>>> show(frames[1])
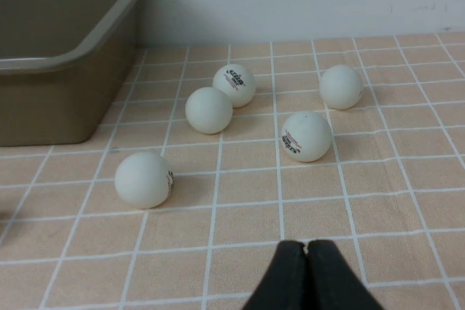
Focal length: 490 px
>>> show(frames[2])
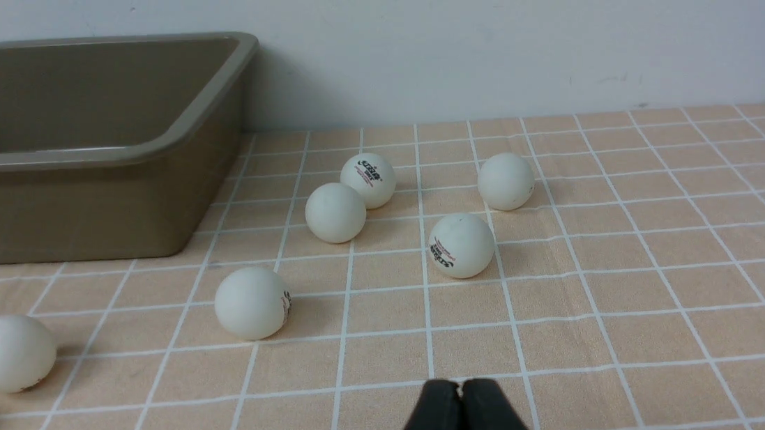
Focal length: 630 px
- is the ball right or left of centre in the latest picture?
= left
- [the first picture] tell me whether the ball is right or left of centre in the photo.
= left
